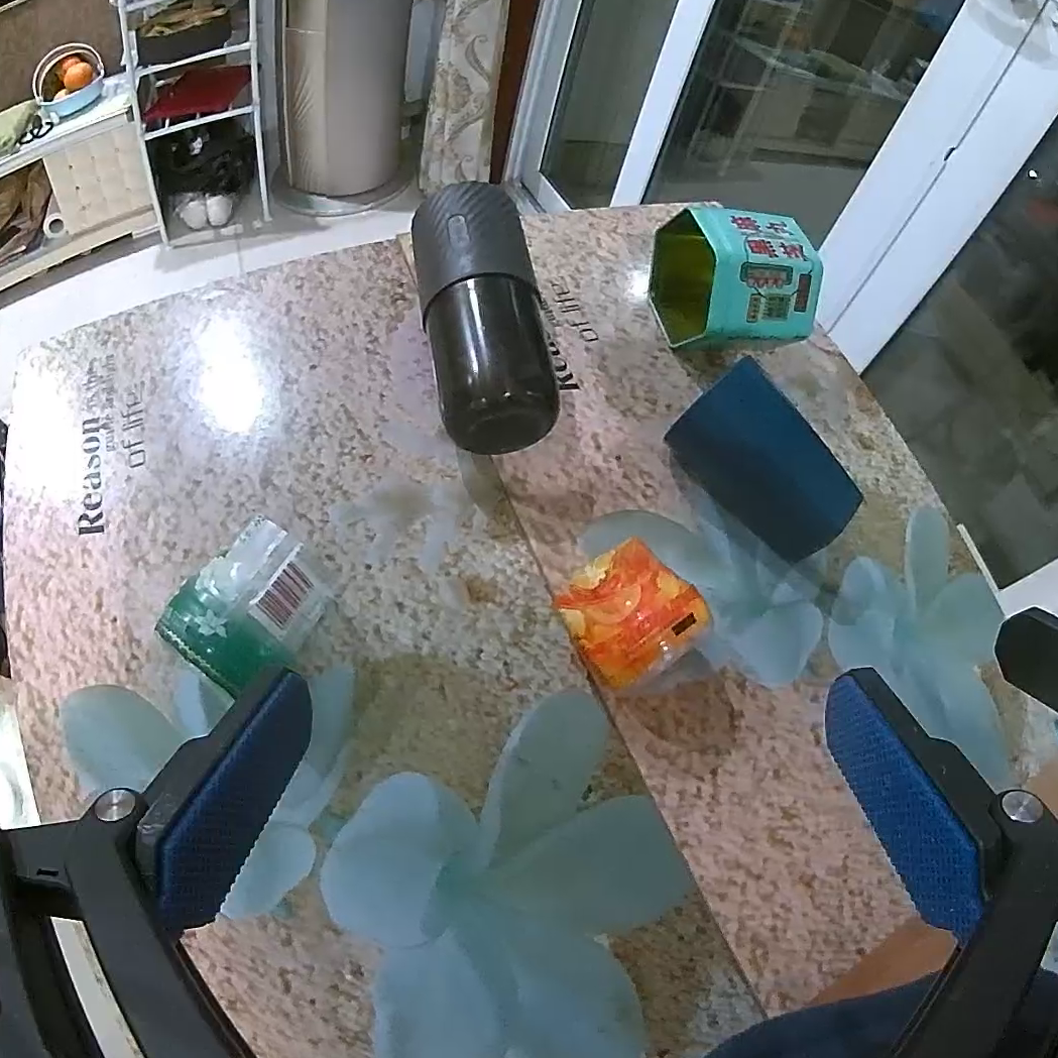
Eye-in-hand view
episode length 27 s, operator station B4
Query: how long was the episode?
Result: 27 s
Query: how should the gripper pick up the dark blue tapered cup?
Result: Close the jaws gently across its sides so it doesn't roll away or get squashed.
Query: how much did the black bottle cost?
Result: Can't tell from the photo
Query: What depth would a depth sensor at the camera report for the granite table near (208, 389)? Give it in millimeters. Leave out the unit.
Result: 348
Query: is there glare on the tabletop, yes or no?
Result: Yes
